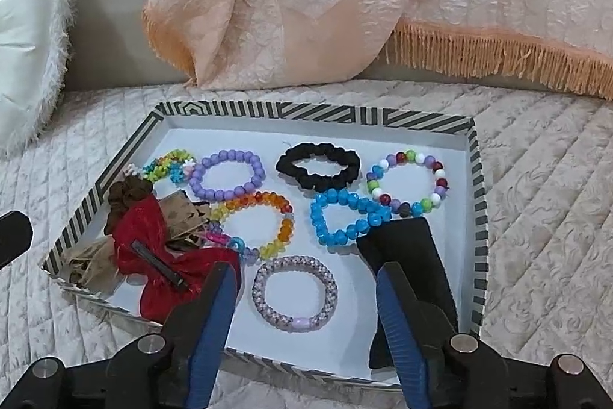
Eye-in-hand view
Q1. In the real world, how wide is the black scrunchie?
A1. 2.9 inches.

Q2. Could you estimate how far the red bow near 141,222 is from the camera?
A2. 10.4 inches.

